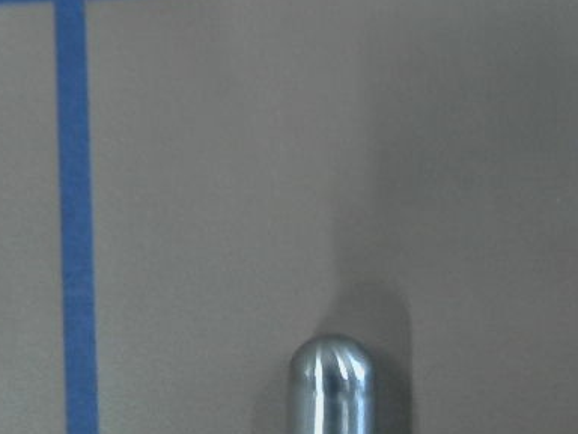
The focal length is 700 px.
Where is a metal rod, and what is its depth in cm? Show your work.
Location: (330, 371)
Endpoints: (289, 405), (374, 405)
Size in pixels = 374 - 289 = 85 px
True size ≈ 2.4 cm
Depth = focal length · true size / size in pixels = 700 · 2.4 / 85 = 19.8 cm
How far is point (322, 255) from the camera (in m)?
0.206
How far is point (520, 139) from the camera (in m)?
0.204
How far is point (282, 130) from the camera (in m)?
0.209
